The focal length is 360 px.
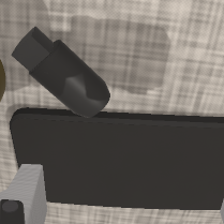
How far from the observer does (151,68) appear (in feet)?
0.537

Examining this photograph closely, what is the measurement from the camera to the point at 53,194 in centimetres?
21.3

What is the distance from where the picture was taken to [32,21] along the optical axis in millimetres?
153

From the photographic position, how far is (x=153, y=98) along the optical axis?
174 mm

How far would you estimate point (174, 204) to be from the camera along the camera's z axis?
0.212 m

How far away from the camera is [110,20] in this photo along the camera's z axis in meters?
0.150

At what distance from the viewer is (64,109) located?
18.0 cm
